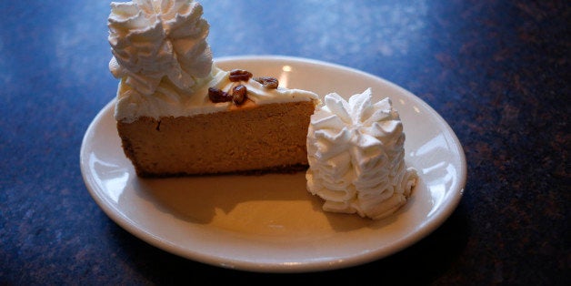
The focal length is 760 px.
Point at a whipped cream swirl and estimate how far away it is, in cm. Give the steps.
Pixel: (358, 157)
Endpoints: (338, 95), (376, 219)
Size in pixels = √((376 − 338)² + (219 − 95)²) = 130 px
Real size ≈ 7.8 cm
Distance = focal length × real size ÷ size in pixels = 760 × 7.8 ÷ 130 = 45.6 cm
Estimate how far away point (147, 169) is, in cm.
52.6
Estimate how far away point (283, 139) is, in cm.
52.7
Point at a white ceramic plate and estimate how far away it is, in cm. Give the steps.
Pixel: (276, 199)
Endpoints: (99, 204), (465, 174)
Size in pixels = √((465 − 99)² + (204 − 174)²) = 367 px
Real size ≈ 23.3 cm
Distance = focal length × real size ÷ size in pixels = 760 × 23.3 ÷ 367 = 48.3 cm
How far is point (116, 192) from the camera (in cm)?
49.2
